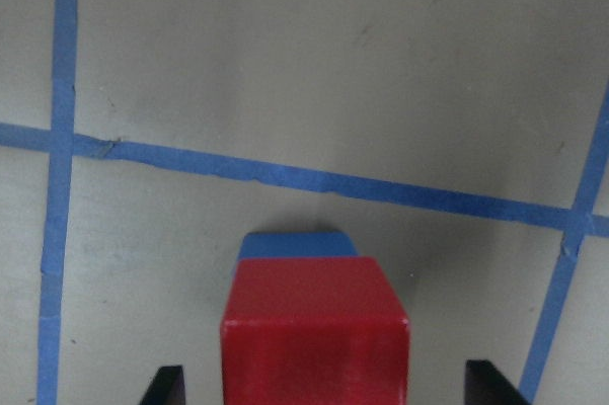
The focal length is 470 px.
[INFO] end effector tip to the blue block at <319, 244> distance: 2.2 in
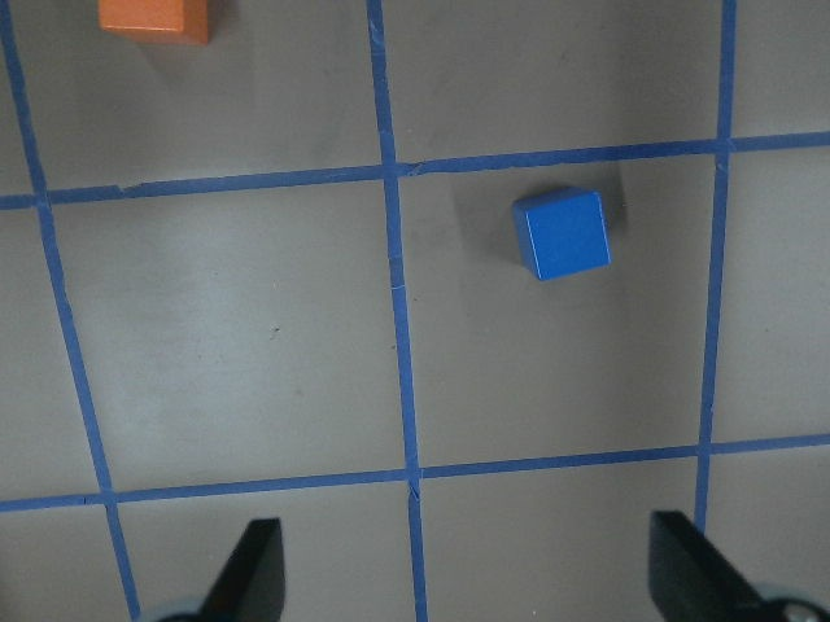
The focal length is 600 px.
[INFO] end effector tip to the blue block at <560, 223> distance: 10.5 in
